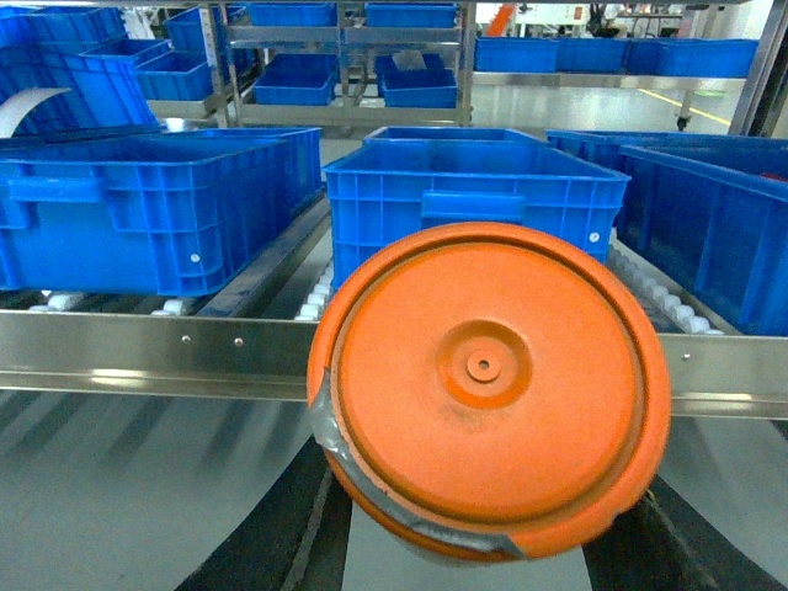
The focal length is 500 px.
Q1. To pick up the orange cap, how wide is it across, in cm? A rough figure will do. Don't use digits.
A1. Five centimetres.

